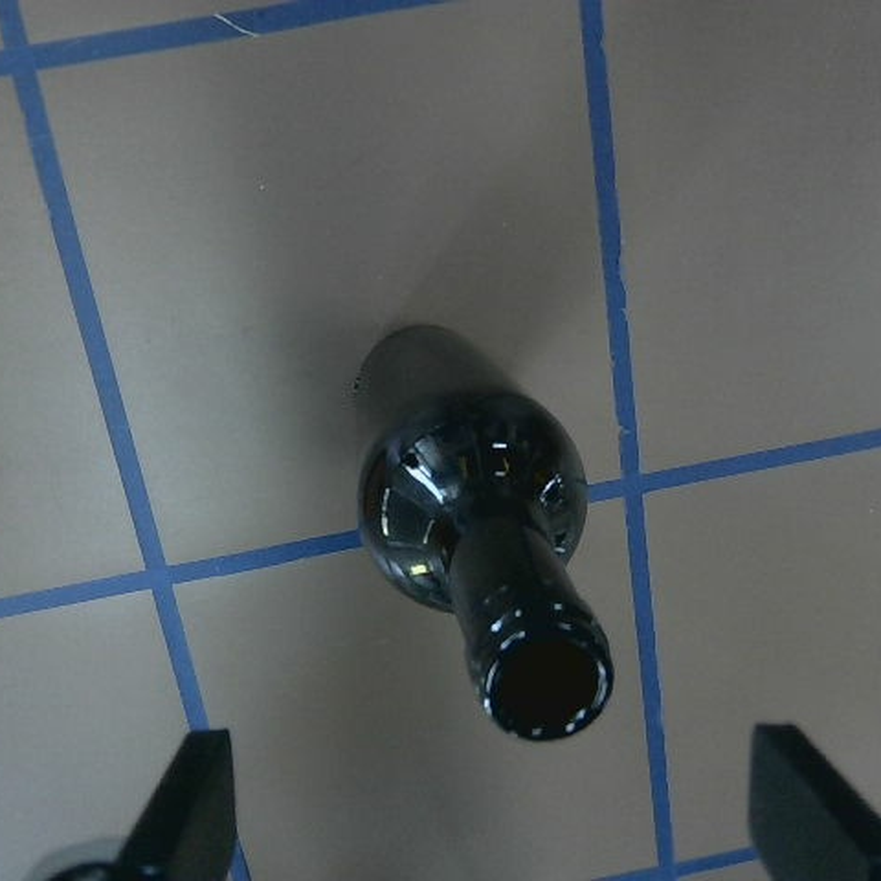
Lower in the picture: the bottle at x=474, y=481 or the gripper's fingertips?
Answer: the gripper's fingertips
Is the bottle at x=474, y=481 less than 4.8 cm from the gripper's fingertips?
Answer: no
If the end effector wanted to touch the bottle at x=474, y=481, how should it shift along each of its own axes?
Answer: 0.3 cm to the right; 3.7 cm up; 8.8 cm forward
